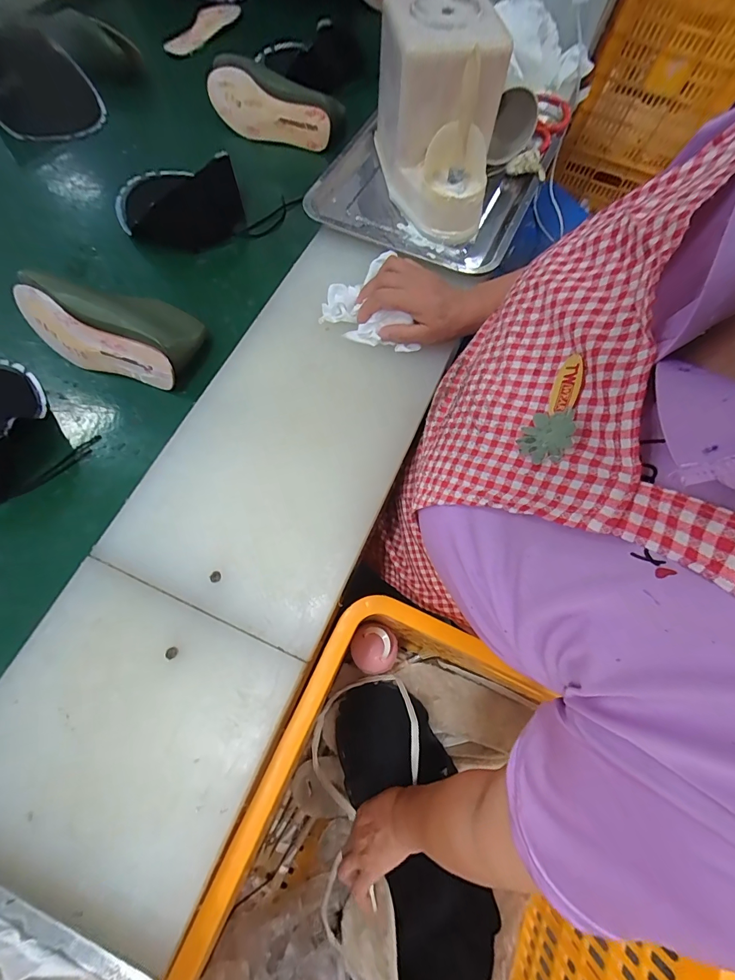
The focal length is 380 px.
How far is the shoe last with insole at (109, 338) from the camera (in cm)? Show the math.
Opposite edges: (12, 289), (206, 342)
Real span: about 26.4 cm
Span in the image = sqrt((206 - 12)^2 + (342 - 289)^2) = 201 px
Depth = focal length * real span / span in the image = 380 * 26.4 / 201 = 49.9 cm
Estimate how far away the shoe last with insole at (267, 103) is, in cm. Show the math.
Opposite edges: (207, 75), (336, 135)
Real span: about 24.5 cm
Span in the image = sqrt((336 - 207)^2 + (135 - 75)^2) = 142 px
Depth = focal length * real span / span in the image = 380 * 24.5 / 142 = 65.6 cm
